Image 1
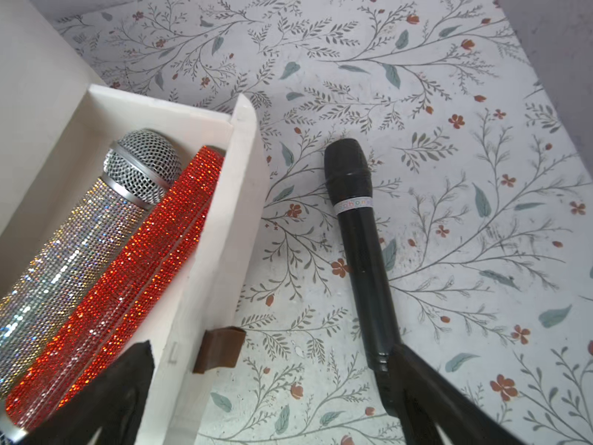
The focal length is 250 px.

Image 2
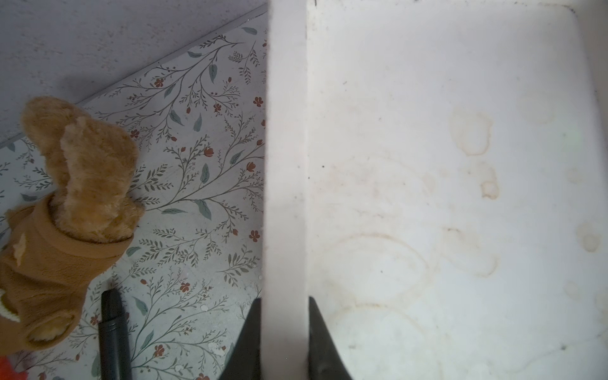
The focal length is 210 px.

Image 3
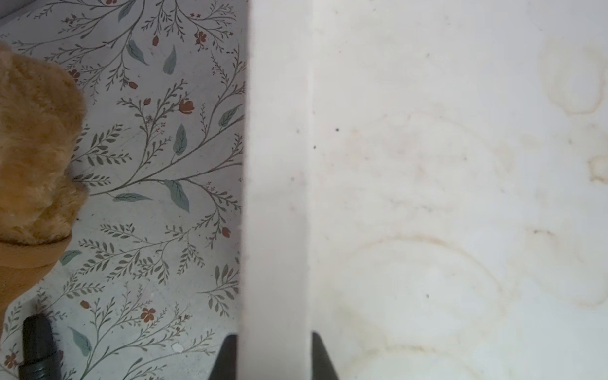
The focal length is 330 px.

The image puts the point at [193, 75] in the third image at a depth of 0.335 m.
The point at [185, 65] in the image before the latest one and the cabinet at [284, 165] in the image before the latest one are 0.393 m apart.
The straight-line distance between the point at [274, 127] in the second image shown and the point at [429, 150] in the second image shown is 0.085 m.
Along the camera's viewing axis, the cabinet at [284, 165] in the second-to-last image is 0.075 m out.
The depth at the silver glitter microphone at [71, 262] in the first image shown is 0.144 m.
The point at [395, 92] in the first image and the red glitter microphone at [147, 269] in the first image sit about 0.324 m from each other.
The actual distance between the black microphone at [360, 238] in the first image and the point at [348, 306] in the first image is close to 0.067 m.
